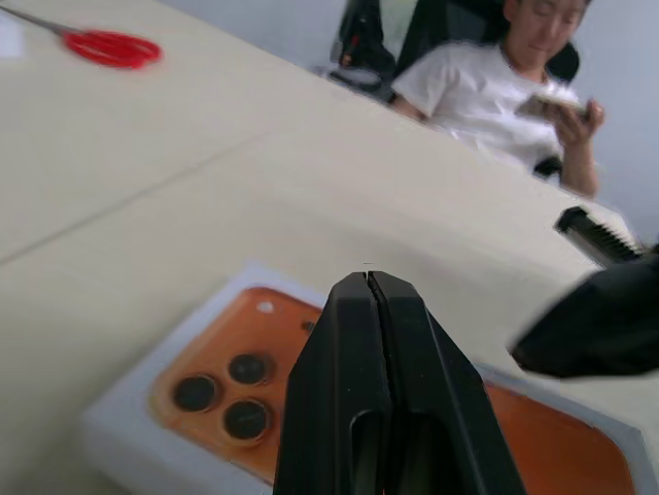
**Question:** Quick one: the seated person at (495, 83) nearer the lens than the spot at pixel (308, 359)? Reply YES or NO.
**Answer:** NO

